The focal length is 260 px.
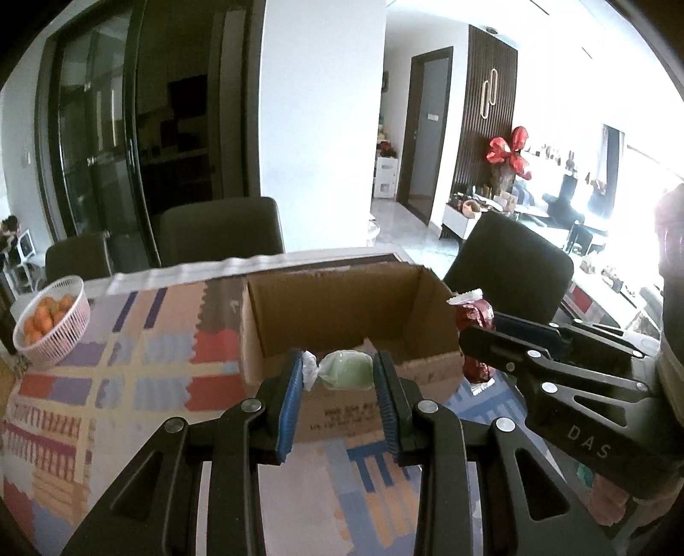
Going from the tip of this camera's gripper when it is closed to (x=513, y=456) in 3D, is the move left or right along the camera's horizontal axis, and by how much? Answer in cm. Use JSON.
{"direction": "right", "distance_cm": 5.0}

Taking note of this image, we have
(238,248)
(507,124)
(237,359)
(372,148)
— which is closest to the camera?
(237,359)

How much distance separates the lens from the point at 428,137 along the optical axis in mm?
2800

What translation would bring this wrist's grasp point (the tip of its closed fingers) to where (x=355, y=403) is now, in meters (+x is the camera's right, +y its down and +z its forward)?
(0.016, 0.070, 0.099)

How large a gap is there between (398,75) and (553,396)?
160.54 inches

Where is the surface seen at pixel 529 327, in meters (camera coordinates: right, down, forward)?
(0.114, 0.022, 0.126)

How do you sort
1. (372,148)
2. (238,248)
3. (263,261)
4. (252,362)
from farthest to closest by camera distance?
(372,148), (238,248), (263,261), (252,362)

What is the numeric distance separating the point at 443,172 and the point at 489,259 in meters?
2.051

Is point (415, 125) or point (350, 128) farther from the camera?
point (415, 125)

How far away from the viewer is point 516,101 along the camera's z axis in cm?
169.0

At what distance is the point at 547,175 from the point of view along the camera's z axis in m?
2.289

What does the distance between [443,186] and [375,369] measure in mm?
2729

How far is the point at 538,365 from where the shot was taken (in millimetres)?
87

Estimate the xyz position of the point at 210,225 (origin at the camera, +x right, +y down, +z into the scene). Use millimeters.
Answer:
(-365, -187, 670)

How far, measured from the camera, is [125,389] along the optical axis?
293 millimetres

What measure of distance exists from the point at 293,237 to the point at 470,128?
77.26 inches

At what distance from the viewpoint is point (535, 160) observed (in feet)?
6.939

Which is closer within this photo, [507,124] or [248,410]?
[248,410]

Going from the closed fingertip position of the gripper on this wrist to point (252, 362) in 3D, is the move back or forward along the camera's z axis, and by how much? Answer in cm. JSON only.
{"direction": "forward", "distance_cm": 11.7}

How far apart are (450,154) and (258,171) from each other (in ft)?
6.335

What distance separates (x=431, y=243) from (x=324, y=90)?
183.5cm

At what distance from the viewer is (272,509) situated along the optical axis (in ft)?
0.684

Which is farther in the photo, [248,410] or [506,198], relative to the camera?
[506,198]

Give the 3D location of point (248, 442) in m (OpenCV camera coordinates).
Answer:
(-0.026, 0.043, 0.063)

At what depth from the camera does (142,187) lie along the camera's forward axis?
3.655ft

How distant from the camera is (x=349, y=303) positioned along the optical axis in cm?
34.1

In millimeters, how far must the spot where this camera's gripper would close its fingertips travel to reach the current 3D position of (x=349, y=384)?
14
